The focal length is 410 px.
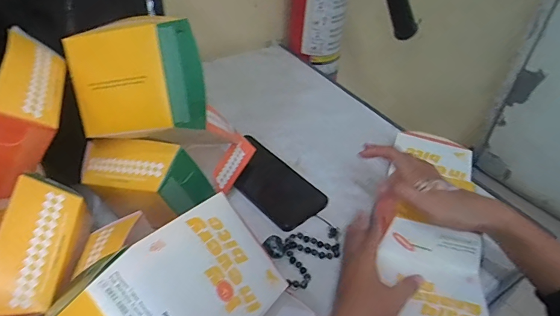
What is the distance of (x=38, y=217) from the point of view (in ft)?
1.033

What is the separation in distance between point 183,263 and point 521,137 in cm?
170.5

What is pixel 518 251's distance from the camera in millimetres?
404

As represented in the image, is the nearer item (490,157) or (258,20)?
(258,20)

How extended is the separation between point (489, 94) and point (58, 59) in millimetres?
1622

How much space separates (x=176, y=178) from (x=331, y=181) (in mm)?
238

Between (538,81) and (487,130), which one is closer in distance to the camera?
(538,81)

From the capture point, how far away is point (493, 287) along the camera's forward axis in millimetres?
456

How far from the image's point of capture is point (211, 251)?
1.113 ft

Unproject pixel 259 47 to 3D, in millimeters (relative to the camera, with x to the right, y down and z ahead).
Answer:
(-44, -236, 879)

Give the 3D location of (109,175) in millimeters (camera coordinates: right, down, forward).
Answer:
(-165, 17, 396)

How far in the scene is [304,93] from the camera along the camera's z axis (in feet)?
2.325

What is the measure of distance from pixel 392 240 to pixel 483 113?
1433 millimetres

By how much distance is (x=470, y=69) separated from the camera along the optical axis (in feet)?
5.326

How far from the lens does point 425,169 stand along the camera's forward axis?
18.31 inches

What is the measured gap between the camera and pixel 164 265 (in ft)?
0.991

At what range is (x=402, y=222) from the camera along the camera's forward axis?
0.444 metres

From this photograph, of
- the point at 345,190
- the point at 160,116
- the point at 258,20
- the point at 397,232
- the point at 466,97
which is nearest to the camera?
the point at 160,116

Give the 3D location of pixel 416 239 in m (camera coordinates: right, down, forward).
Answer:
(0.149, 0.088, 0.446)

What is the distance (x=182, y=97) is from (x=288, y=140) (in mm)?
262

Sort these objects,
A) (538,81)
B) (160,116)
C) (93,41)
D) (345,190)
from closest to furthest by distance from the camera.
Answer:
(93,41)
(160,116)
(345,190)
(538,81)

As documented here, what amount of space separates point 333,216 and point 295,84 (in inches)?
11.98

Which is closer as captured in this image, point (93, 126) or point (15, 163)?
point (15, 163)
